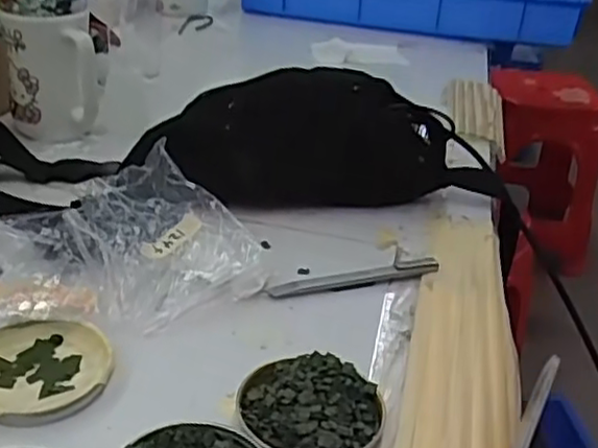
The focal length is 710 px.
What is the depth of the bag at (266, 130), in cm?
59.7
